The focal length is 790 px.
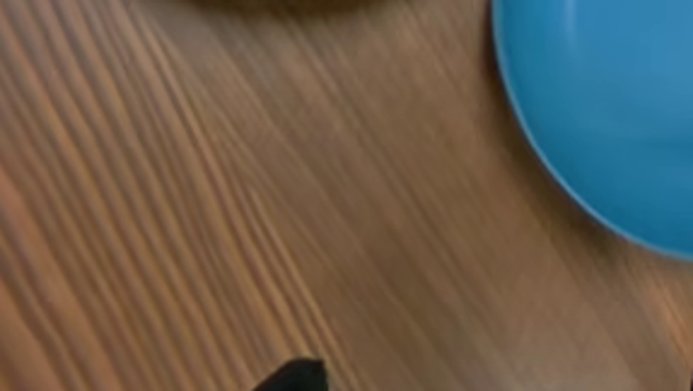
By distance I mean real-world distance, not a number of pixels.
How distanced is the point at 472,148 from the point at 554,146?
3.5cm

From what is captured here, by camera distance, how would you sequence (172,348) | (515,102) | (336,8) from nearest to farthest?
(515,102) → (336,8) → (172,348)

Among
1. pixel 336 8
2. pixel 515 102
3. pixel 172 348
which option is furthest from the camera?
pixel 172 348

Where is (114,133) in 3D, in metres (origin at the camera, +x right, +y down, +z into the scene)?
(-0.084, -0.024, 0.318)

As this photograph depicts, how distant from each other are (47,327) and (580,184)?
20.9cm

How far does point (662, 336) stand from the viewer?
1.110 feet

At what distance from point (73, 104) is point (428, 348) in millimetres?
167

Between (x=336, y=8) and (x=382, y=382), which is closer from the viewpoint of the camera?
(x=336, y=8)

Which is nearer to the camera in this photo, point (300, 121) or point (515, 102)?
point (515, 102)

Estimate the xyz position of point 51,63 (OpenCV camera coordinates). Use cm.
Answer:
(-10.6, -4.9, 31.3)

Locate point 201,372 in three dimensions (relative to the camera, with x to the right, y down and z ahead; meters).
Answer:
(-0.054, 0.069, 0.334)

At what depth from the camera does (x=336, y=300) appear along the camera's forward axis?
331 mm

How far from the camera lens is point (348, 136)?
32.0 cm

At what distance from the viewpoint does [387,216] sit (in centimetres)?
32.6

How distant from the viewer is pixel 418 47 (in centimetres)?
31.5

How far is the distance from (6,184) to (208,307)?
86 millimetres

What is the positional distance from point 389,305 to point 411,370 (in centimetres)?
3.0

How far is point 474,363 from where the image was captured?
337mm

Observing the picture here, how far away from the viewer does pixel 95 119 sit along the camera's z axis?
317 mm

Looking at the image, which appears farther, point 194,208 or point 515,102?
point 194,208

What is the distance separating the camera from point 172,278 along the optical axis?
1.075 ft

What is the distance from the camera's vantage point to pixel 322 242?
32.7 cm

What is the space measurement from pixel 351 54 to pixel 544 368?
0.157 m
